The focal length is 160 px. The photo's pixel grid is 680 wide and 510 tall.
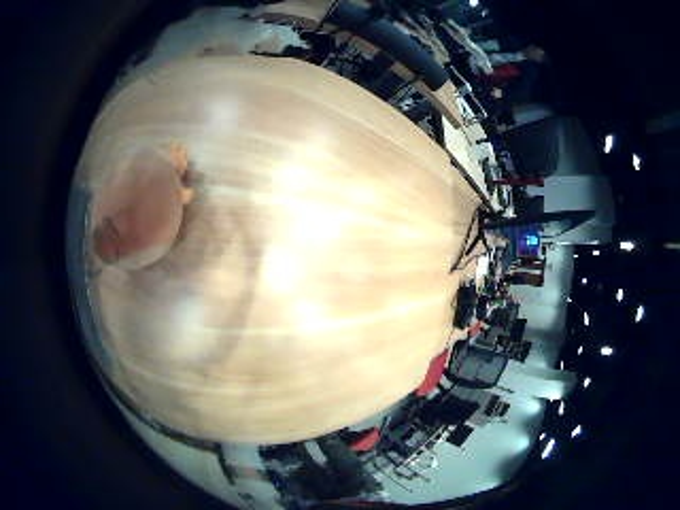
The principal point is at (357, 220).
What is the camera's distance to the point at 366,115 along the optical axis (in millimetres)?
252

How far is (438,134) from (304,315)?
0.729m

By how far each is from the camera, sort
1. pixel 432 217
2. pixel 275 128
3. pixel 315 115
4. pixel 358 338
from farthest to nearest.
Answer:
pixel 432 217 > pixel 358 338 > pixel 315 115 > pixel 275 128

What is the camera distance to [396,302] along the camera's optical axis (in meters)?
0.283

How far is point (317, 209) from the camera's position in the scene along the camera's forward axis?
0.206 metres

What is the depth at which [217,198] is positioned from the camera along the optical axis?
0.461 ft

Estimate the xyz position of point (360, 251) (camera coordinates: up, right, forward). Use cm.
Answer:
(-2.9, 0.9, 24.1)

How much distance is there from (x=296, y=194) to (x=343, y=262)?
0.112m

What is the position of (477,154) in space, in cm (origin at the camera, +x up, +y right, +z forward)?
(38.5, 60.1, 60.0)

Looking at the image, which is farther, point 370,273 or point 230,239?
point 370,273

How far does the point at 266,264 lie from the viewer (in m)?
0.171

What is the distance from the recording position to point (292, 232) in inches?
7.39

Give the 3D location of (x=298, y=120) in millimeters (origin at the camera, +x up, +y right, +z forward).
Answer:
(160, -78, 188)

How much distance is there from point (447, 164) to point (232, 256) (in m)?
0.542

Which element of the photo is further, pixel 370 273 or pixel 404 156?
pixel 404 156

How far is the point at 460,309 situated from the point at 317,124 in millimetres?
733

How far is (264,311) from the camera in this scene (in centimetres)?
16.6

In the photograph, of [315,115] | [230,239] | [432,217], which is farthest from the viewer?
[432,217]

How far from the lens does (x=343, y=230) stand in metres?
0.226

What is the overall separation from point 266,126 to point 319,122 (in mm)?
79

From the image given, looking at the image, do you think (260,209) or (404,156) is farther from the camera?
(404,156)

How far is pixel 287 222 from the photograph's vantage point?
7.29 inches

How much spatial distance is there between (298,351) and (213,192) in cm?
23.1
